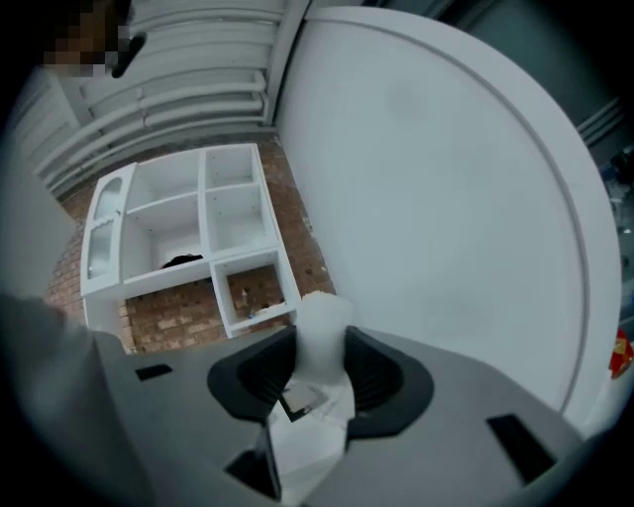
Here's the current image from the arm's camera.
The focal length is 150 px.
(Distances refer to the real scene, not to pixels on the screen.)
What's the length of the vector from the point at (x=451, y=270) to the point at (x=197, y=223)?
Roughly 109.2 cm.

Depth of the point at (x=282, y=266) from the viewer?
Roughly 58.5 cm.

please estimate depth for the point at (x=409, y=172)
Roughly 36.4 cm.

How far is the point at (x=381, y=285) located from the point at (x=205, y=217)?
Roughly 76.2 cm.

How far off is the point at (x=451, y=270) from whoever took this picture?
Roughly 32.3 cm.

Checking: how far is the point at (x=205, y=217) from my camera right now?
Roughly 50.8 cm.

dist the point at (x=409, y=172) to the point at (x=421, y=306)?
Roughly 42.0 cm.

Depth reading at the point at (x=197, y=223)?
Roughly 67.3 cm.

